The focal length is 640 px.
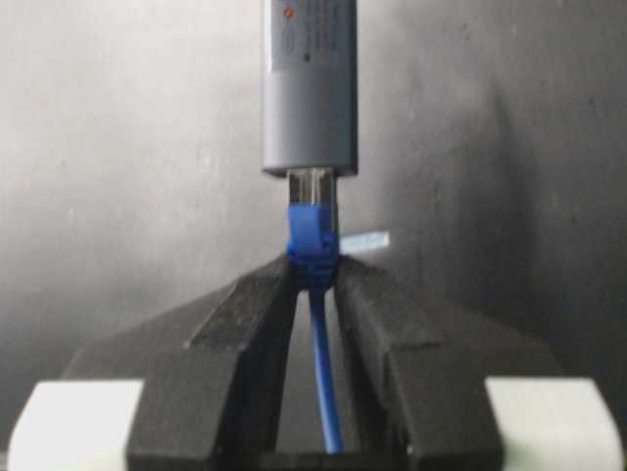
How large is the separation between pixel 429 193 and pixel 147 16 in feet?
0.539

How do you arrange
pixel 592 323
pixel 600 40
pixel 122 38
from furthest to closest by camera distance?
pixel 122 38, pixel 600 40, pixel 592 323

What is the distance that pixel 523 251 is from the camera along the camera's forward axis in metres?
0.229

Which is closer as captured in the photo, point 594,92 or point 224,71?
point 594,92

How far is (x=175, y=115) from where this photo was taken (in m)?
0.280

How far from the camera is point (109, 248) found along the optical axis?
0.860ft

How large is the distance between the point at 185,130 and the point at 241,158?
0.101ft

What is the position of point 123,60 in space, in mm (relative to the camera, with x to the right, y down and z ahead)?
(-87, -86, 298)

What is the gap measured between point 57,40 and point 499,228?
22.7 centimetres

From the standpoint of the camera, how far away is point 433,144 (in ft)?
0.823

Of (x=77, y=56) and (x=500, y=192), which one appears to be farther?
(x=77, y=56)

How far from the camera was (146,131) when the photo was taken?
11.04 inches

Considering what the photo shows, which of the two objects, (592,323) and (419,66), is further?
(419,66)

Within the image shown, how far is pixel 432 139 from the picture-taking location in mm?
252

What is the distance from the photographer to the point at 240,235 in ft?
0.830

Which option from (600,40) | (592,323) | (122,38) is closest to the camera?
(592,323)

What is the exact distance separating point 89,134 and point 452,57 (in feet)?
0.530

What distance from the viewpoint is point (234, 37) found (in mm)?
289

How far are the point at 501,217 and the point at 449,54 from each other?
0.075 meters

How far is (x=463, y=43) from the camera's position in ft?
0.866

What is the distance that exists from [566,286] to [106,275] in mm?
176

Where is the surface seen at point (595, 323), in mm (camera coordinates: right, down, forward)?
(97, 27, 215)

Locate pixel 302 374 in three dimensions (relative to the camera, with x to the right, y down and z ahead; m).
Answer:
(-0.003, 0.046, 0.226)
